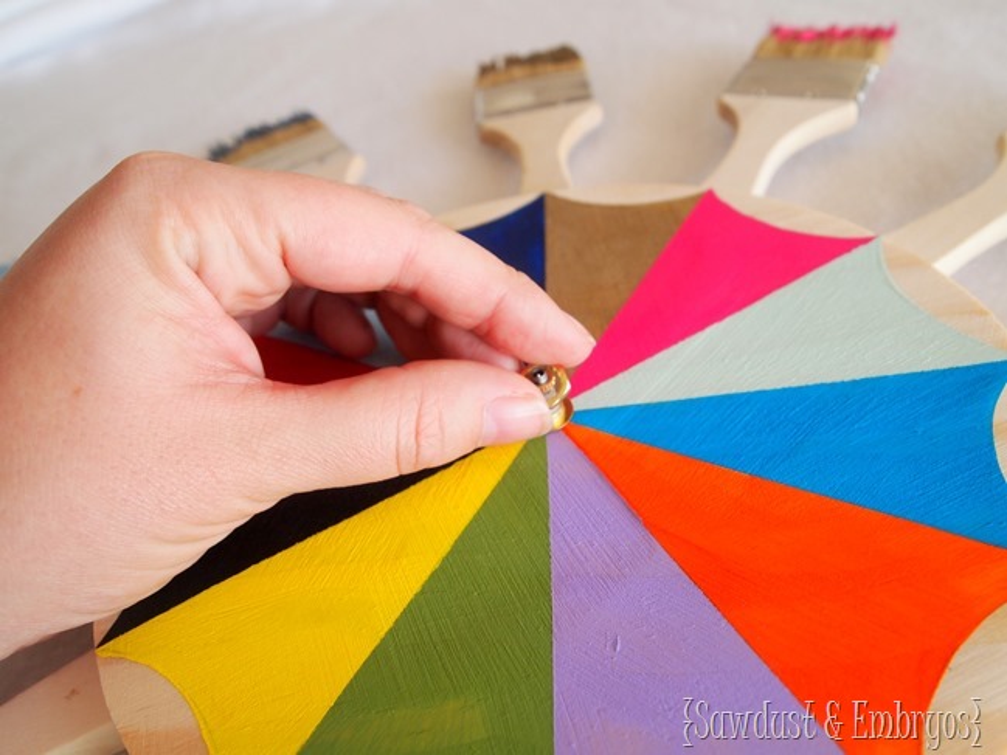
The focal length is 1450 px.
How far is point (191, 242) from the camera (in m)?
0.37
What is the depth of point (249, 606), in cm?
39.3
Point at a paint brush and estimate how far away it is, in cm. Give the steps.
Pixel: (795, 98)
Opposite edges: (706, 185), (894, 27)
Apparent span = √((894 - 706)² + (185 - 27)²) = 246 px
True span ≈ 8.5 cm
Distance from the camera = focal length × true span / apparent span = 1450 × 8.5 / 246 = 50.1 cm
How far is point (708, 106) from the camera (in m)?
0.55
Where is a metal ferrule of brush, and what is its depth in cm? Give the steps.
Pixel: (806, 78)
Opposite edges: (731, 82), (875, 75)
Apparent span = √((875 - 731)² + (82 - 75)²) = 144 px
True span ≈ 5.1 cm
Distance from the camera = focal length × true span / apparent span = 1450 × 5.1 / 144 = 51.4 cm
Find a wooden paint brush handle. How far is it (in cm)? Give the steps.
Pixel: (773, 135)
Opposite edges: (703, 185), (851, 99)
Apparent span = √((851 - 703)² + (185 - 99)²) = 171 px
True span ≈ 5.8 cm
Distance from the camera = focal length × true span / apparent span = 1450 × 5.8 / 171 = 49.2 cm
